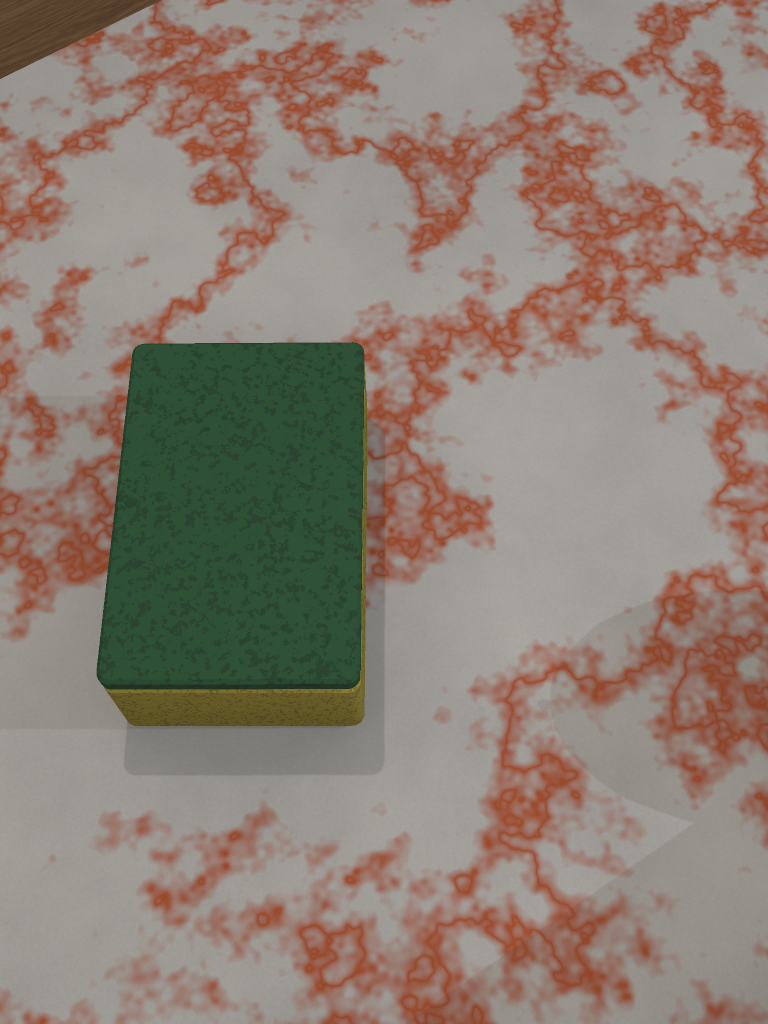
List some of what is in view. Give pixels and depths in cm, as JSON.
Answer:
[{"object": "sponge", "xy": [240, 537], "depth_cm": 32.0}]

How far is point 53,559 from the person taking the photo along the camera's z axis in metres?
0.361

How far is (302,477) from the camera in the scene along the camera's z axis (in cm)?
32.8

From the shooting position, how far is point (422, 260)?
40.8cm

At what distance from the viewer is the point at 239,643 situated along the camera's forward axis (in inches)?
12.08

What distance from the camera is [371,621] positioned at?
35.1 cm

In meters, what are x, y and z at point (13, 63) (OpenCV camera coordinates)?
(-0.391, -0.474, 1.286)

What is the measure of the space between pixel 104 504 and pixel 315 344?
0.083m

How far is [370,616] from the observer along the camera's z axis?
35.2cm

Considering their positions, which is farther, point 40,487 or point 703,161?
point 703,161

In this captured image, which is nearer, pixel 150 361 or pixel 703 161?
pixel 150 361

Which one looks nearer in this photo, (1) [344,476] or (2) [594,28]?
(1) [344,476]

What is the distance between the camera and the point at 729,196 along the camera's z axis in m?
0.418

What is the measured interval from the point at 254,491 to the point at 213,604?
0.034 metres

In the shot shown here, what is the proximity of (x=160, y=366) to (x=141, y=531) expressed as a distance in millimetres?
52

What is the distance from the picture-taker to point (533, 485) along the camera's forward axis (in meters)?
0.370

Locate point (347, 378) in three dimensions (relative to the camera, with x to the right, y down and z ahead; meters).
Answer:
(-0.010, -0.037, 0.341)

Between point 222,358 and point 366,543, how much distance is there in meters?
0.069
